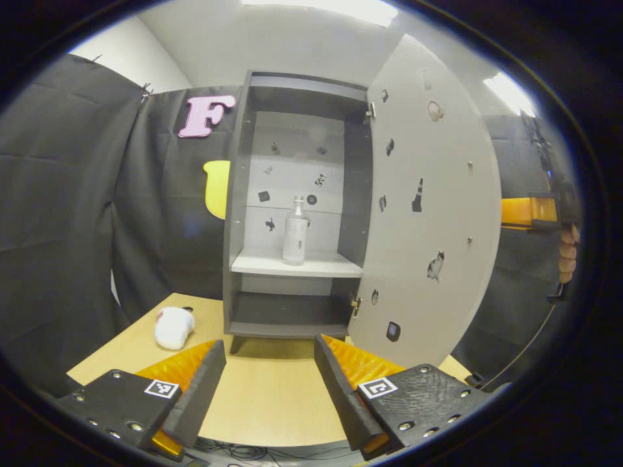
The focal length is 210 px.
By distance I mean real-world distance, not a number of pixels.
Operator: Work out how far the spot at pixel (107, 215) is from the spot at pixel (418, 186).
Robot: Looks like 1.255 metres.
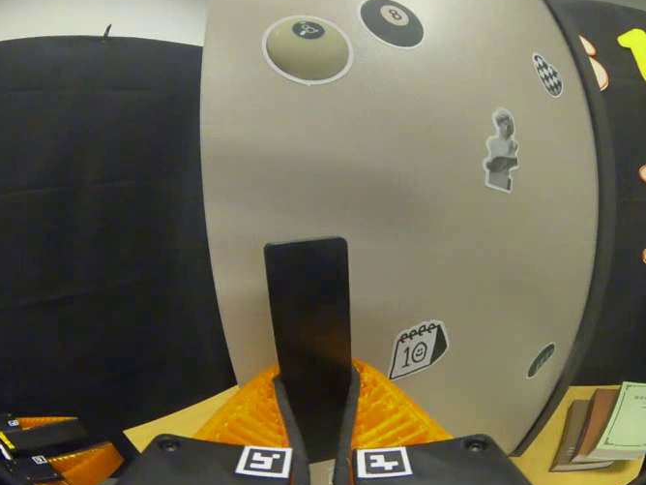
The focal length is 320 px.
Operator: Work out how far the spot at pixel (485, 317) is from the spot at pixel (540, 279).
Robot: Looks like 0.074 metres.
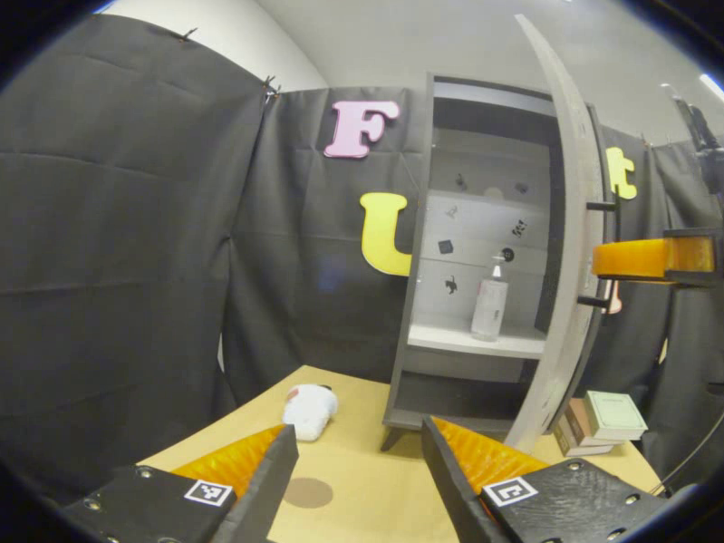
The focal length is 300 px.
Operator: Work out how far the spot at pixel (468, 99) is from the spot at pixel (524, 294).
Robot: Looks like 0.620 metres.
